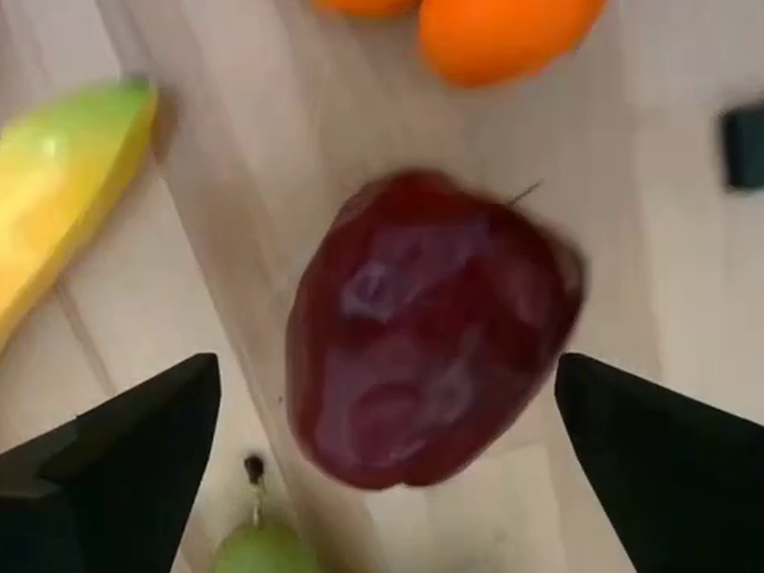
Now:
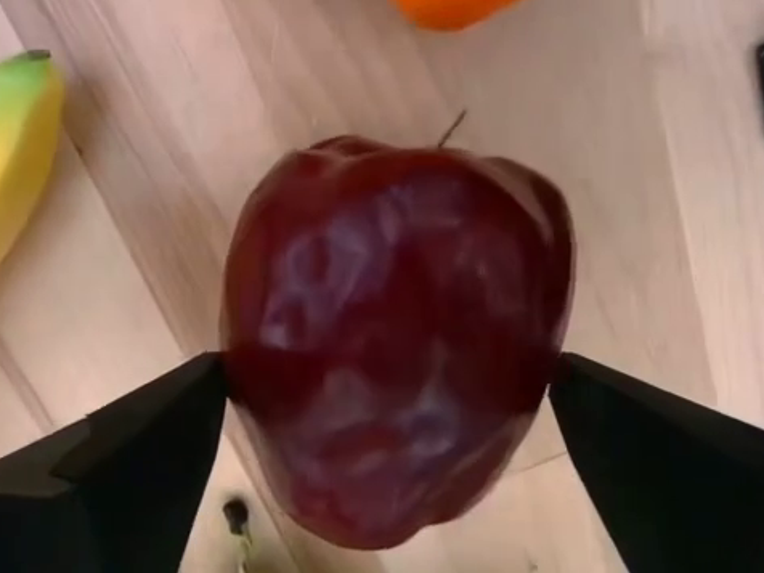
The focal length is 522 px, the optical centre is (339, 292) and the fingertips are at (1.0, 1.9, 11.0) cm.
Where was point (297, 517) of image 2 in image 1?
[314, 460]
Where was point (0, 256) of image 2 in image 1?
[86, 240]
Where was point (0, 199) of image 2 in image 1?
[99, 199]
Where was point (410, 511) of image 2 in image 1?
[405, 460]
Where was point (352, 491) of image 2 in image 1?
[369, 433]
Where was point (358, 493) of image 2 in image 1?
[373, 435]
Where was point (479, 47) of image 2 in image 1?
[494, 102]
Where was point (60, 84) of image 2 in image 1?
[153, 105]
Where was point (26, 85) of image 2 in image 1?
[130, 109]
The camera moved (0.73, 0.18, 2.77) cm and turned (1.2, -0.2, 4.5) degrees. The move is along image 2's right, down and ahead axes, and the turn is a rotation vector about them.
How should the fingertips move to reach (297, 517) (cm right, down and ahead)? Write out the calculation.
Same point in image 1: (314, 460)
Lens distortion: small
Without the rotation = (314, 460) rotated by (-1.2, 0.2, -4.5) degrees = (329, 474)
Disparity in y = 474 − 517 = -43 px
Pixels from centre = 474 − 292 = 182 px
Depth = (focal length × move down − pixels from centre × move ahead) ÷ disparity = (522 × 0.18 − 182 × 2.77) ÷ (-43) = (93.96 − 504.14) ÷ (-43) = -410.18 ÷ (-43) = 9.5 cm
Right of the camera = (x − centre x) × depth ÷ focal length = (297 − 339) × 9.5 ÷ 522 = -0.8 cm
Down from the camera = (y − centre y) × depth ÷ focal length = (517 − 292) × 9.5 ÷ 522 = 4.1 cm
Offset = (right, down, depth) − fingertips = (-0.8, 4.1, 9.5) − (1.0, 1.9, 11.0) = (-1.8, 2.2, -1.5) cm
Between the fingers? maybe
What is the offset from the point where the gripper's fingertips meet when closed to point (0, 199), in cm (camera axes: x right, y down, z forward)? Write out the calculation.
Same point in image 1: (99, 199)
Lens distortion: small
Without the rotation = (99, 199) rotated by (-1.2, 0.2, -4.5) degrees = (96, 229)
Disparity in x = 96 − 0 = 96 px
Pixels from centre = 96 − 339 = -243 px
Depth = (focal length × move right − pixels from centre × move ahead) ÷ disparity = (522 × 0.73 − (-243) × 2.77) ÷ 96 = (381.06 − (-673.11)) ÷ 96 = 1054.17 ÷ 96 = 11.0 cm
Right of the camera = (x − centre x) × depth ÷ focal length = (0 − 339) × 11.0 ÷ 522 = -7.1 cm
Down from the camera = (y − centre y) × depth ÷ focal length = (199 − 292) × 11.0 ÷ 522 = -2.0 cm
Offset = (right, down, depth) − fingertips = (-7.1, -2.0, 11.0) − (1.0, 1.9, 11.0) = (-8.1, -3.9, 0.0) cm
Between the fingers? no
